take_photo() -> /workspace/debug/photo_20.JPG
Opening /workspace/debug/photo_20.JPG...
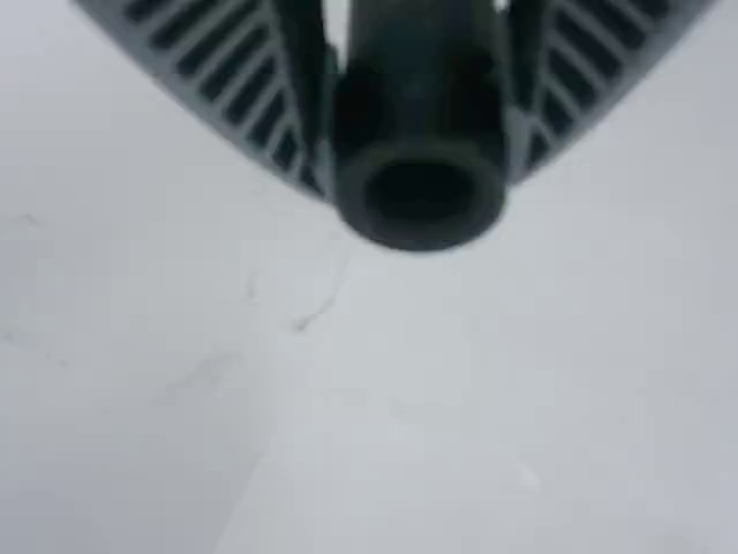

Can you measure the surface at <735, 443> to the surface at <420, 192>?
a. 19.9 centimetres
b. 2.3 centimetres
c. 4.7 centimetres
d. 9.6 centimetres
a
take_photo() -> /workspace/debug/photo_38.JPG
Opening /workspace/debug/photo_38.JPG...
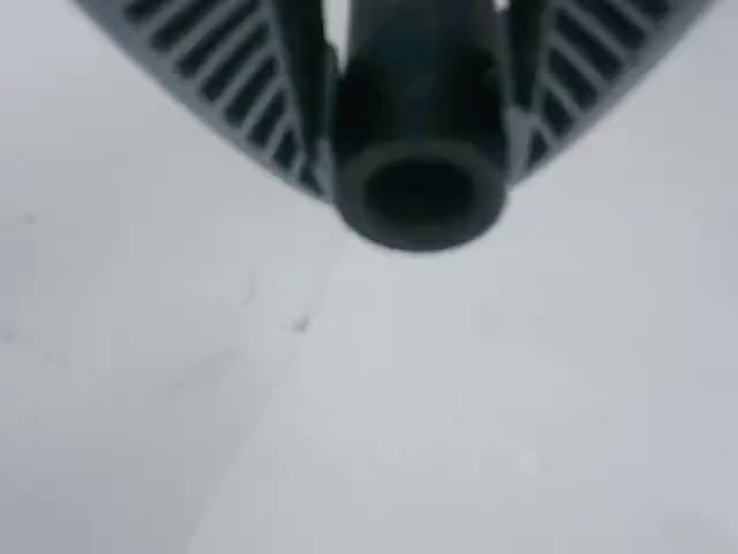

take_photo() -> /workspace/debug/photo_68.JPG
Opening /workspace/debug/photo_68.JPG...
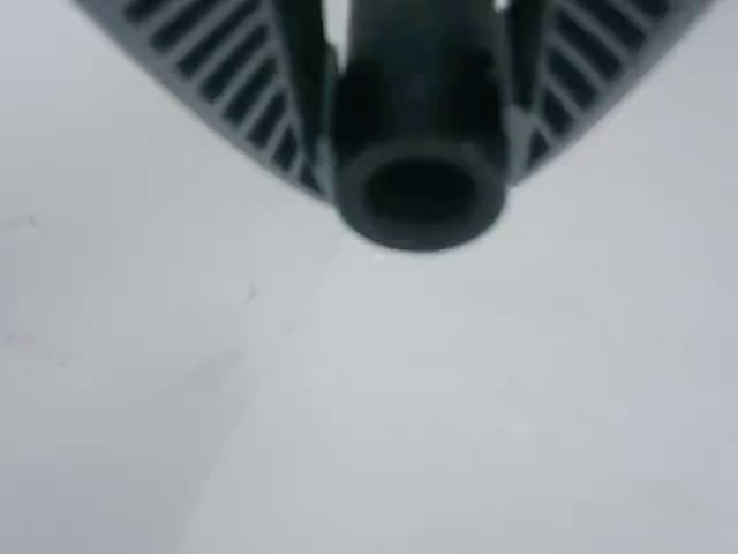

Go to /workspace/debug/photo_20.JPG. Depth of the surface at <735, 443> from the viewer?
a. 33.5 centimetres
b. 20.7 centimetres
b
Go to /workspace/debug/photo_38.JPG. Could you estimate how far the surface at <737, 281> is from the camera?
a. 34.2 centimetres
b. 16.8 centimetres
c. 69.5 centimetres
b
